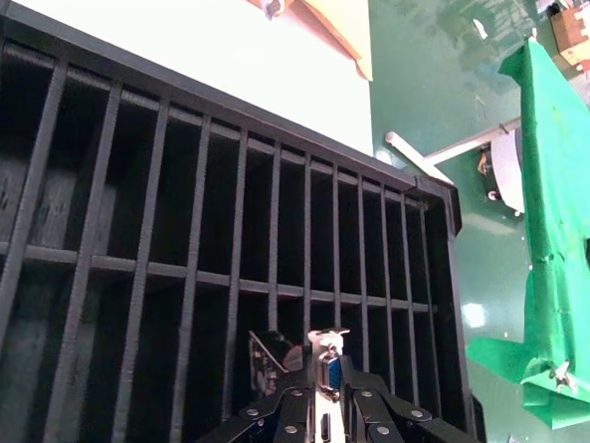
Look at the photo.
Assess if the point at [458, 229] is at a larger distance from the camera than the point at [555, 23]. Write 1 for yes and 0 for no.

0

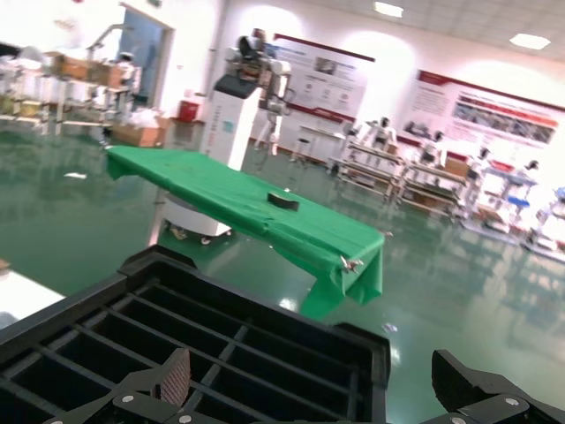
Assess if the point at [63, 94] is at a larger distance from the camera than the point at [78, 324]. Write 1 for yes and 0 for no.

1

